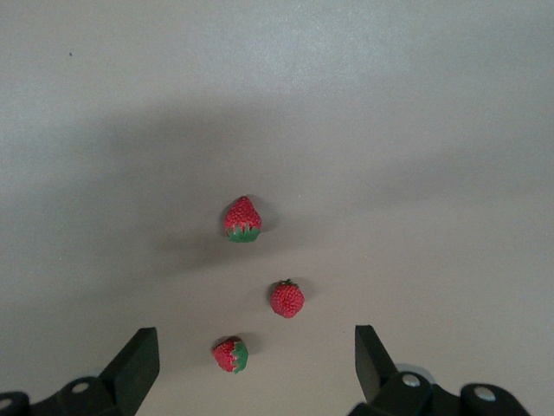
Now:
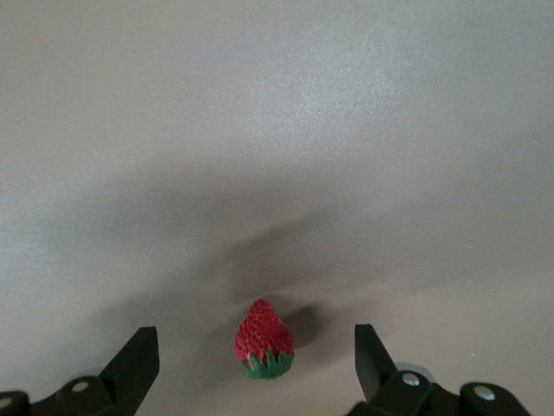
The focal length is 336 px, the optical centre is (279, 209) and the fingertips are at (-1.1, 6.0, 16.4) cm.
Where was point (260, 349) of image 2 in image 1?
[242, 222]
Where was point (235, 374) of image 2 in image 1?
[220, 248]
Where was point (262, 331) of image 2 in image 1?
[244, 213]
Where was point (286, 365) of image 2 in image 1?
[255, 234]
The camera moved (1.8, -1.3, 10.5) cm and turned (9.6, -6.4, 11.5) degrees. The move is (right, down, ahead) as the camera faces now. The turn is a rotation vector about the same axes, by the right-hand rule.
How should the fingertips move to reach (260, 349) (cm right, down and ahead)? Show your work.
Match in image 1: (242, 222)
Lens distortion: small
Corrected for the turn = (242, 222) rotated by (-9.6, 6.4, -11.5) degrees = (288, 282)
Parallax in y = 282 - 349 = -67 px
Pixels from centre = 282 - 209 = 73 px
Depth = (focal length * move down - pixels from centre * move ahead) / parallax = (336 * (-1.3) - 73 * 10.5) / (-67) = (-436.8 - 766.5) / (-67) = -1203.3 / (-67) = 18.0 cm
Right of the camera = (x - centre x) * depth / focal length = (260 - 279) * 18.0 / 336 = -1.0 cm
Down from the camera = (y - centre y) * depth / focal length = (349 - 209) * 18.0 / 336 = 7.5 cm
From the fingertips = (right, down, depth) - fingertips = (-1.0, 7.5, 18.0) - (-1.1, 6.0, 16.4) = (0.1, 1.5, 1.6) cm
Would the fingertips close on that exact spot? maybe
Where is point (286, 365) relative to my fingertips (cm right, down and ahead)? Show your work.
Match in image 1: (255, 234)
Lens distortion: small
Corrected for the turn = (255, 234) rotated by (-9.6, 6.4, -11.5) degrees = (304, 292)
Parallax in y = 292 - 365 = -73 px
Pixels from centre = 292 - 209 = 83 px
Depth = (focal length * move down - pixels from centre * move ahead) / parallax = (336 * (-1.3) - 83 * 10.5) / (-73) = (-436.8 - 871.5) / (-73) = -1308.3 / (-73) = 17.9 cm
Right of the camera = (x - centre x) * depth / focal length = (286 - 279) * 17.9 / 336 = 0.4 cm
Down from the camera = (y - centre y) * depth / focal length = (365 - 209) * 17.9 / 336 = 8.3 cm
From the fingertips = (right, down, depth) - fingertips = (0.4, 8.3, 17.9) - (-1.1, 6.0, 16.4) = (1.5, 2.3, 1.5) cm
Would the fingertips close on that exact spot? no
